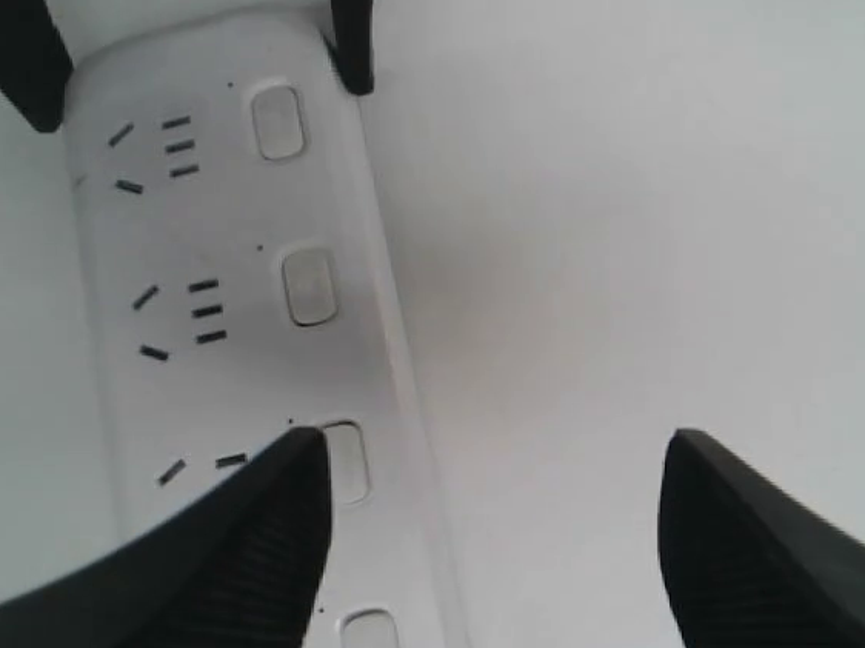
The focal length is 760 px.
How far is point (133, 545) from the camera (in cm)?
8.1
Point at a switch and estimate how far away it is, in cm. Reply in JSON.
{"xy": [310, 291], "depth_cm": 18.2}
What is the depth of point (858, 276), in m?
0.195
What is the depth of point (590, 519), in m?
0.193
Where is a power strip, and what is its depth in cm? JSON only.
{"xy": [245, 311], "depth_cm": 18.2}
